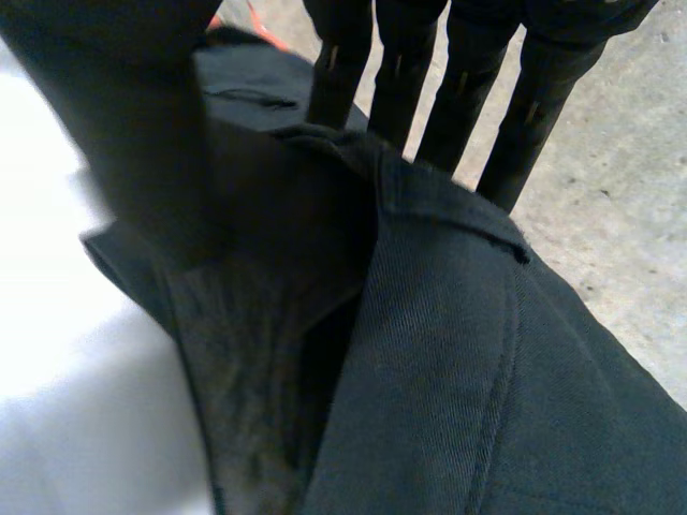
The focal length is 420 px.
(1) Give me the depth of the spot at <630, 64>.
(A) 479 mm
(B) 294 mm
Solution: (A)
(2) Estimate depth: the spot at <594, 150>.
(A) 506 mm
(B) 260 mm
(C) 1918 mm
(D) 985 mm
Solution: (A)
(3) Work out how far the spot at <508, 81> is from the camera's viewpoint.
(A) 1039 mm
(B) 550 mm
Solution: (B)
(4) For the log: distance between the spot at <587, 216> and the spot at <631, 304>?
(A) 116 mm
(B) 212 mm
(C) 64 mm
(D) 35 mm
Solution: (A)
